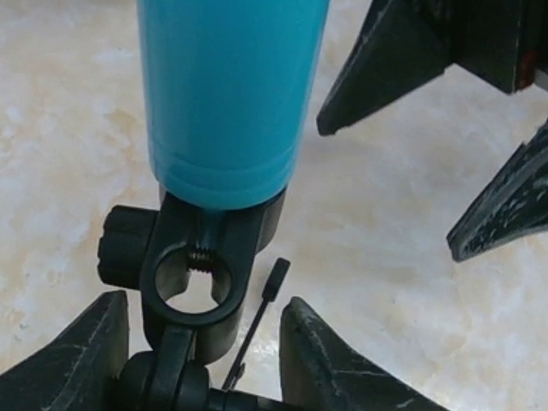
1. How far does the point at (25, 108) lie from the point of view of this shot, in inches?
14.4 inches
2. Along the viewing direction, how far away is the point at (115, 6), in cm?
41.8 centimetres
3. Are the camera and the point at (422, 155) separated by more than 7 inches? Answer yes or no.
Yes
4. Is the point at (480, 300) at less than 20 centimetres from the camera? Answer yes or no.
No
